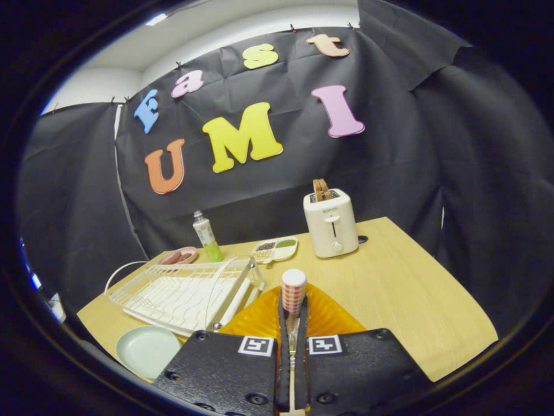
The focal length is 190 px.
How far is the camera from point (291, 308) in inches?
3.88

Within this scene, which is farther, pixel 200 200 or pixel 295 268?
pixel 200 200

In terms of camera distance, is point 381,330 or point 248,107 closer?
point 381,330

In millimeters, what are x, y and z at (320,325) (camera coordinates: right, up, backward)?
(21, -71, -78)

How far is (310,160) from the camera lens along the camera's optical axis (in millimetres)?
753

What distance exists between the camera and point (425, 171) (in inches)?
23.43

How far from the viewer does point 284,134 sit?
2.493 feet

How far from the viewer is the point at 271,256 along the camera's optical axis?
1.886 ft

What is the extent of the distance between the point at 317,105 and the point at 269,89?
0.852 feet

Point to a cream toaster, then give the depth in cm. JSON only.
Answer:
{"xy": [330, 222], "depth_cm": 45.2}

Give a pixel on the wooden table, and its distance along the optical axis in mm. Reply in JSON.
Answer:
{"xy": [410, 288], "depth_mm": 254}

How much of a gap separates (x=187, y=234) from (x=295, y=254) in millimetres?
680

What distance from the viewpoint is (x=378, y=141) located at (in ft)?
2.123

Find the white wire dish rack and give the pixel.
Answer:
(182, 292)

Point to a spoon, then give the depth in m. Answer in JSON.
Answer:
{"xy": [294, 288], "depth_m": 0.094}

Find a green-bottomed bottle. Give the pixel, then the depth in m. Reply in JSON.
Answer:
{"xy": [206, 235], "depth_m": 0.638}

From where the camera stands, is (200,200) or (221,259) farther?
(200,200)

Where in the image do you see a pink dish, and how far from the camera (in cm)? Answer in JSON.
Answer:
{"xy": [179, 255], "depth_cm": 78.2}

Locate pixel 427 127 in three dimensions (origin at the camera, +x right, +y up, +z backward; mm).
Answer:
(646, 418, -528)

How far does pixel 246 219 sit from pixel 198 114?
0.709m

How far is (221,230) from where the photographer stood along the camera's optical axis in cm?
91.4

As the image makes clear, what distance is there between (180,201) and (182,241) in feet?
0.858

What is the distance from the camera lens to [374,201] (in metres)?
0.712
